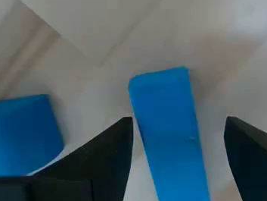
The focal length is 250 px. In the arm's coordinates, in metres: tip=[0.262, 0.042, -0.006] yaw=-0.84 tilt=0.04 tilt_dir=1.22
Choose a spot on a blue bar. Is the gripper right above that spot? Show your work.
Blue bar: pixel (169, 130)
Spot straight below the gripper: (179, 128)
Offset right in the image ≈ -0.005 m
Offset up in the image ≈ 0.003 m
Image right, in the arm's axes = (cos(yaw), sin(yaw)) = (cos(-0.84), sin(-0.84)) = (0.667, -0.745)
Image up, in the arm's axes = (-sin(yaw), cos(yaw)) = (0.745, 0.667)
Move = offset right × image right + offset up × image up = -0.005 × (0.667, -0.745) + 0.003 × (0.745, 0.667) = (-0.001, 0.006) m
Goal = tip + move = (0.262, 0.042) + (-0.001, 0.006) = (0.261, 0.048) m
Length of the move = √((-0.001)² + 0.006²) = 0.006 m
Lined up (within 0.02 m)? 0.006 < 0.02, so yes
